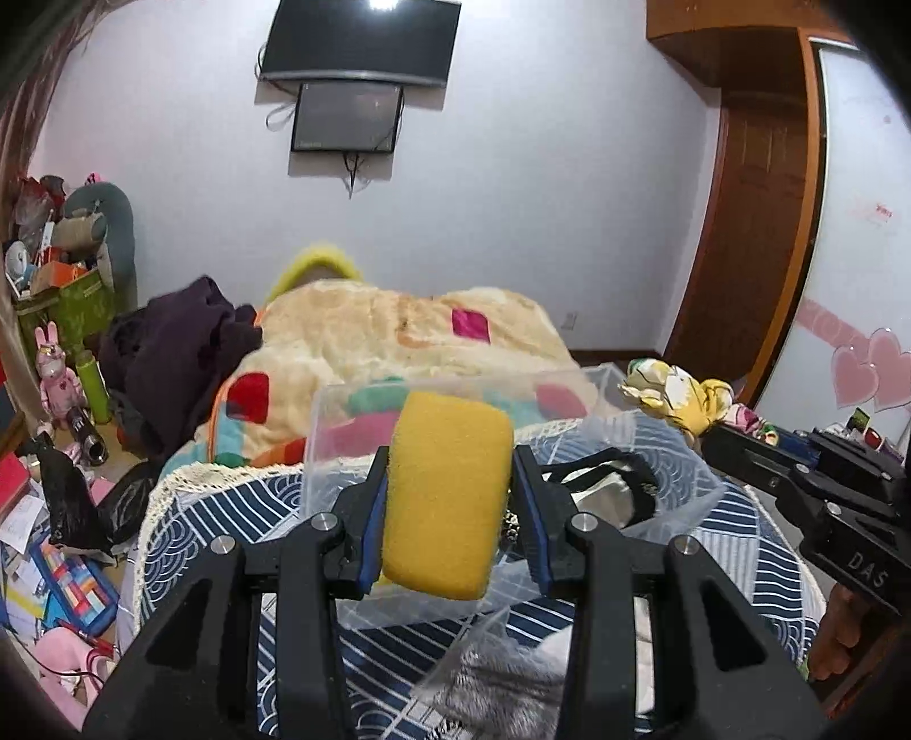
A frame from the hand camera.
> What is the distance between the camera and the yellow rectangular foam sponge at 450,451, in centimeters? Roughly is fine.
I'd say 10 cm.
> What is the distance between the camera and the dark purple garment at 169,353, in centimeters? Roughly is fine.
I'd say 43 cm.
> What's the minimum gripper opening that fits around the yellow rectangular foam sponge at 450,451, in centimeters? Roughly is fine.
The yellow rectangular foam sponge at 450,451: about 4 cm.
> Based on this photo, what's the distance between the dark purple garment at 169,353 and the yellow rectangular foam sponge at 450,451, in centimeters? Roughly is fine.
The distance is about 58 cm.
